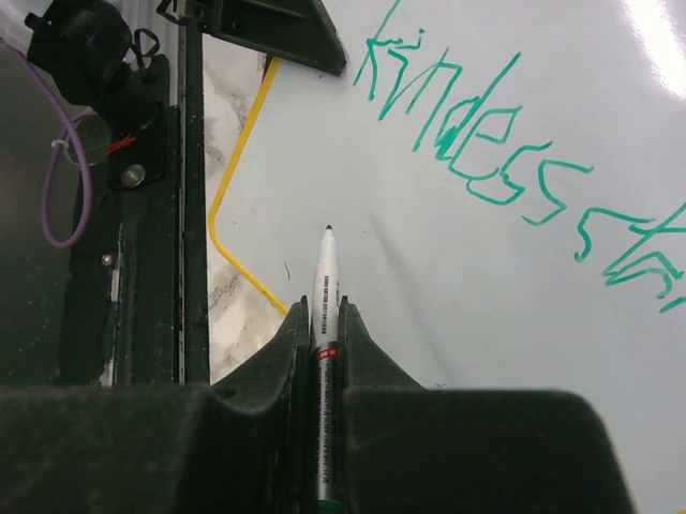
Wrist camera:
Operator: Looking at this photo, what's the depth of the slim white marker pen at (324,281)?
Robot: 6.2 inches.
Operator: What's the distance from my viewpoint to pixel (358,44)?
Robot: 9.6 inches.
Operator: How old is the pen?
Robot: Can't tell from the photo.
Operator: Given 7.6 inches, is pixel (158,376) nearer the camera than that?
Robot: No.
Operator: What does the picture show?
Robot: A black gripper holds a pen over a white surface with green handwriting on it, with dark mechanical parts and a purple cable at the left.
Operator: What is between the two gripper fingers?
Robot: A slim pen with a dark tip is held between the two black gripper fingers.
